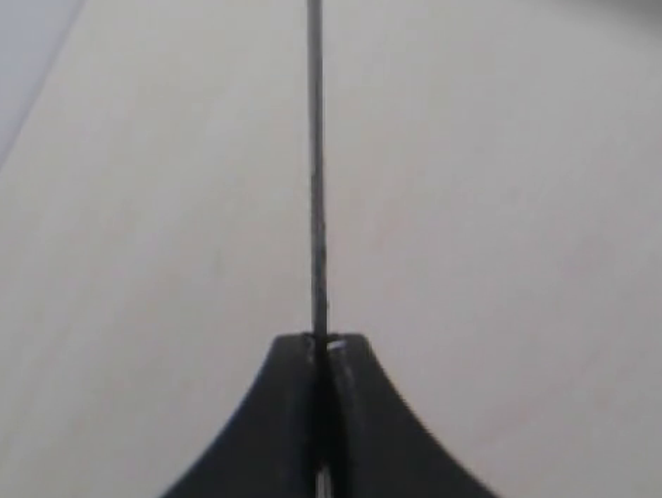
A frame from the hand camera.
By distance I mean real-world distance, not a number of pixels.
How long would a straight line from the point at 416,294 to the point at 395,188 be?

They're about 36 millimeters apart.

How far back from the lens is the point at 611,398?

That's 188 millimeters.

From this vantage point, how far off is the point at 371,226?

It's 234 millimeters away.

